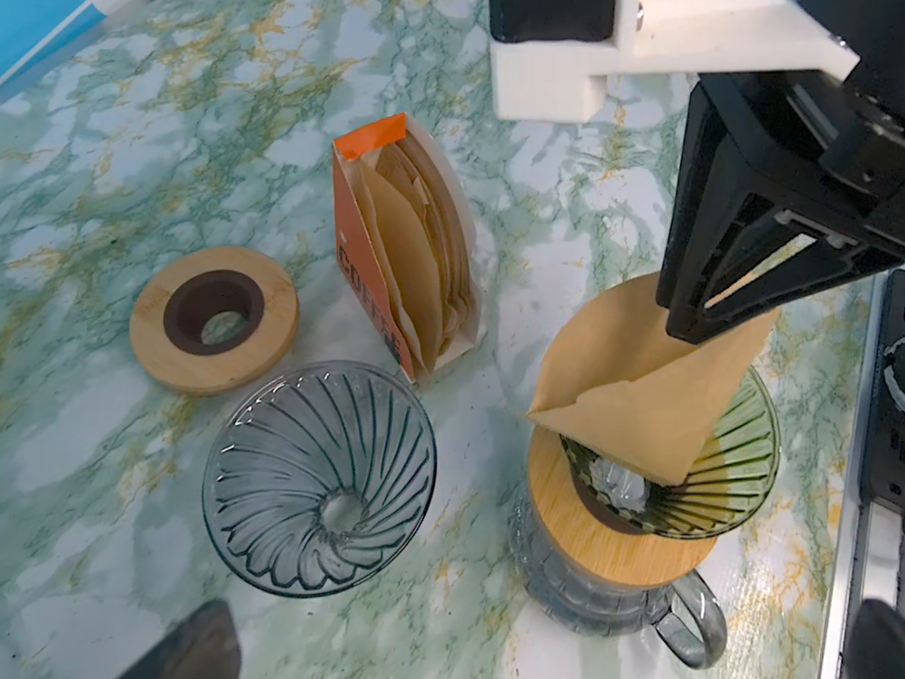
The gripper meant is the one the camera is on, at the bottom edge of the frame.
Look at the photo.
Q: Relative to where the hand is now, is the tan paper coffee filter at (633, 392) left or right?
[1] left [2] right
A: 2
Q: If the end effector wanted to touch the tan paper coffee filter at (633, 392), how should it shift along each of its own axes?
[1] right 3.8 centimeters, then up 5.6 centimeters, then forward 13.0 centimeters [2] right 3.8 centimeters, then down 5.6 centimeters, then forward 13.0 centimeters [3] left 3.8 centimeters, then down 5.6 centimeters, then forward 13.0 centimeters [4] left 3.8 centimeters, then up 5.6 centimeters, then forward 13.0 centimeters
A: 2
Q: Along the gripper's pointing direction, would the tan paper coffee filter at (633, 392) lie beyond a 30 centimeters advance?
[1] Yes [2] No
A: 2
